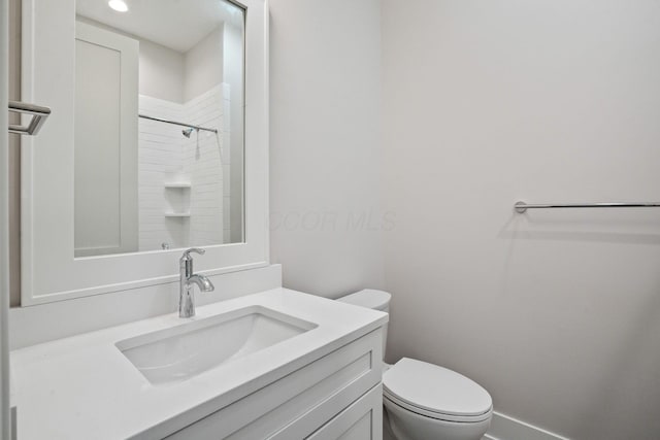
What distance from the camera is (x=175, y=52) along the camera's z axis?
960 mm

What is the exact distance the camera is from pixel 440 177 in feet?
5.25

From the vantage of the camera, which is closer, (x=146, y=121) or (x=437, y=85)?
(x=146, y=121)

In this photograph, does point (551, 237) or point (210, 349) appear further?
point (551, 237)

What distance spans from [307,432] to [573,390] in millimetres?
1240

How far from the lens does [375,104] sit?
5.83 ft

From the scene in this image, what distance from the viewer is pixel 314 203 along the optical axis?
1383 millimetres

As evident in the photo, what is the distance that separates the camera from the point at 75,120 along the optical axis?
759mm

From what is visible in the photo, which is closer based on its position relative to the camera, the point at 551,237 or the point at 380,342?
the point at 380,342

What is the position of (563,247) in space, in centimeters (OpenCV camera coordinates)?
(99, 12, 128)

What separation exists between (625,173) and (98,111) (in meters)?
1.78

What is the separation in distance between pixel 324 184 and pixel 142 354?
0.95 meters

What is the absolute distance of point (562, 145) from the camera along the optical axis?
50.3 inches

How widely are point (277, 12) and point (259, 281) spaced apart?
1082 millimetres

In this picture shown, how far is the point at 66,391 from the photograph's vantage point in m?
0.51

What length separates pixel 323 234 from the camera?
4.68 ft

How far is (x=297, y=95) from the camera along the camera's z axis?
4.33 ft

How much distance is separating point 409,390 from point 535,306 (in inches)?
26.7

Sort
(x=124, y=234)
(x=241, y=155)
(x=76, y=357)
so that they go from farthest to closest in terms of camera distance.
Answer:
(x=241, y=155), (x=124, y=234), (x=76, y=357)

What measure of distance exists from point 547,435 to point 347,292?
104 cm

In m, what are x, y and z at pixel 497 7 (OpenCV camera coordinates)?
(0.78, -1.00, 1.42)

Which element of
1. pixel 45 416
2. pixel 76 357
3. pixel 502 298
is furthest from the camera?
pixel 502 298

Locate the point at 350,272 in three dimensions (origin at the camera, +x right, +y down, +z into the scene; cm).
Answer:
(10, 27, 157)
